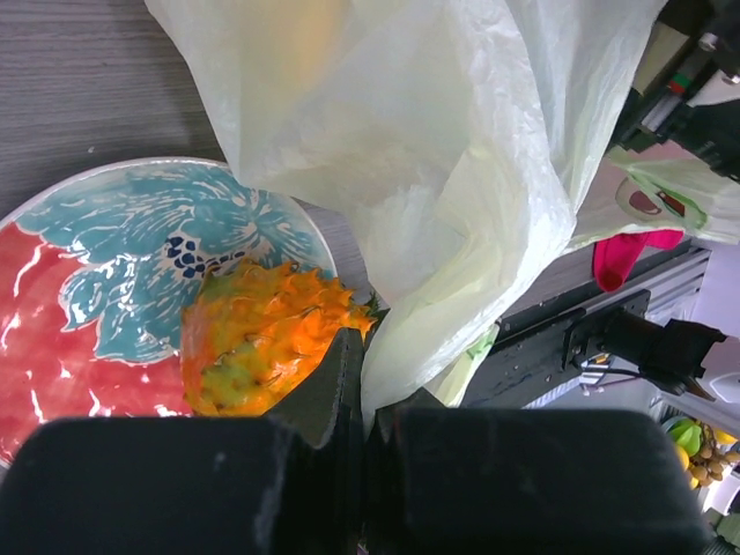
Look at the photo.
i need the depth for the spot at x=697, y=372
It's about 51.3 centimeters away.

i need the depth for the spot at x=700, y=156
It's about 22.7 centimeters away.

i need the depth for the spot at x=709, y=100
It's about 20.2 centimeters away.

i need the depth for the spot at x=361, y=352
It's about 11.7 centimeters away.

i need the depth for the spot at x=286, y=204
It's about 28.0 centimeters away.

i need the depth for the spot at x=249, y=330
It's about 21.9 centimeters away.

